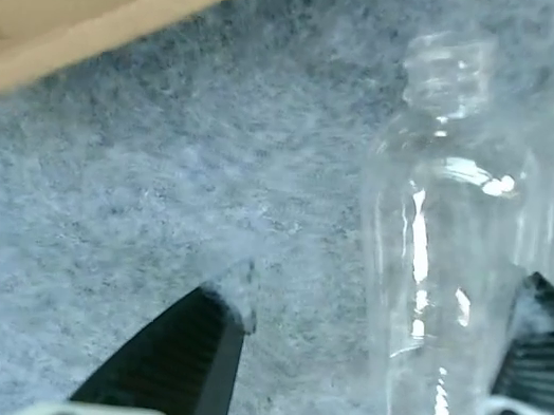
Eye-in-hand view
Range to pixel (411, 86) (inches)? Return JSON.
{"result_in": 5.1}
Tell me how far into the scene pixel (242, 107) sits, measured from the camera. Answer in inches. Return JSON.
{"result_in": 5.3}
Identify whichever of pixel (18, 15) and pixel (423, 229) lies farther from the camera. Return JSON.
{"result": "pixel (423, 229)"}
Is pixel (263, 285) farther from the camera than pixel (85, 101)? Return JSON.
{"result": true}
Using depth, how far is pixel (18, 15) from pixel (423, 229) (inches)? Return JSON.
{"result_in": 5.1}
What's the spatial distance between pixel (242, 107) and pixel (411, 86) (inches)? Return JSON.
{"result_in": 1.8}
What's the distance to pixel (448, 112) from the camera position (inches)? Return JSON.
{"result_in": 5.2}
